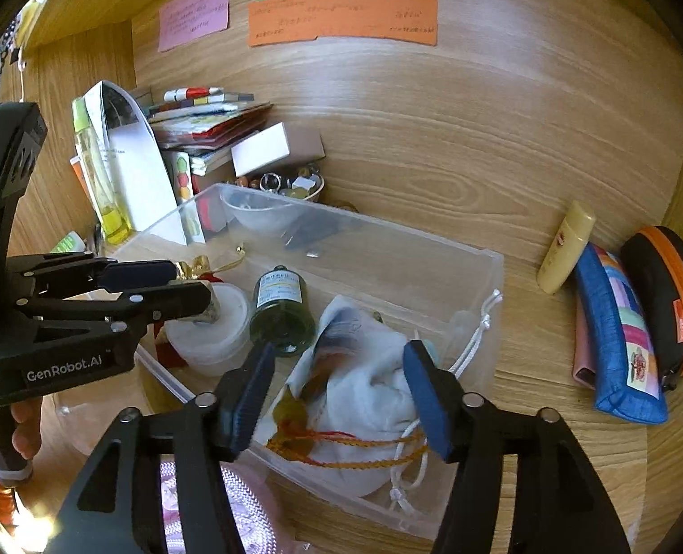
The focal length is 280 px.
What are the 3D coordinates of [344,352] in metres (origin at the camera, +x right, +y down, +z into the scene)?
(0.002, 0.036, 0.128)

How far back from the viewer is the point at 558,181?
20.5 cm

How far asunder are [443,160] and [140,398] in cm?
31.5

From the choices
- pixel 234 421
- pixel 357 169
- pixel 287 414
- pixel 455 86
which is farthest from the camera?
pixel 357 169

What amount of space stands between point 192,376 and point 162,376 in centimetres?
8.7

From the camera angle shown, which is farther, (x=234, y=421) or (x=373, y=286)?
(x=373, y=286)

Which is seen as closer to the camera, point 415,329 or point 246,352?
point 246,352

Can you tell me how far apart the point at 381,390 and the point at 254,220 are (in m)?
0.201

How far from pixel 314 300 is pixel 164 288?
132 mm

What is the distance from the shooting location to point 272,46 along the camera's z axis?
22.0 cm

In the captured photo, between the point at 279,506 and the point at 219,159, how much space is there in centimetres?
29.7

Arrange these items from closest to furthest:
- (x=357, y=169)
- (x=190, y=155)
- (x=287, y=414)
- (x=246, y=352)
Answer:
(x=287, y=414), (x=246, y=352), (x=190, y=155), (x=357, y=169)

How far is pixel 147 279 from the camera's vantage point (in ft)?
0.493

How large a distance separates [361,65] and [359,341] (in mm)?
252

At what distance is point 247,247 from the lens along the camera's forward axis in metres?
0.275

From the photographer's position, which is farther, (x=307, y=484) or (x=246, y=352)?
(x=246, y=352)

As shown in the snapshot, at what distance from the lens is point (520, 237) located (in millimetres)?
262

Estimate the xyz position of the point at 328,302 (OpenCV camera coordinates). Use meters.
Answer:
(-0.011, 0.021, 0.228)

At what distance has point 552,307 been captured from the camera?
0.226 meters

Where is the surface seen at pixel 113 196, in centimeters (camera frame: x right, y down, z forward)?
(-30.5, -10.9, 26.6)

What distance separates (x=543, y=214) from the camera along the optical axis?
0.234 metres

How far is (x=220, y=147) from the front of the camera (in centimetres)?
24.3

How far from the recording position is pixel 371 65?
0.690ft
